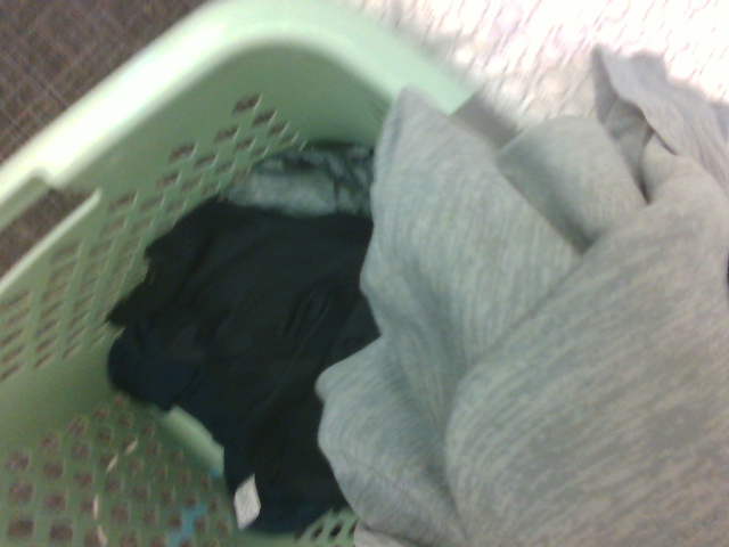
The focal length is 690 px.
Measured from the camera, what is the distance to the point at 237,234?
626 mm

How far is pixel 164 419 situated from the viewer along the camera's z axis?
0.87 meters

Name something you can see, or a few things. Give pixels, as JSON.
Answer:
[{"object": "grey clothes", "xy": [547, 342]}, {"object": "laundry bag", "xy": [171, 103]}]
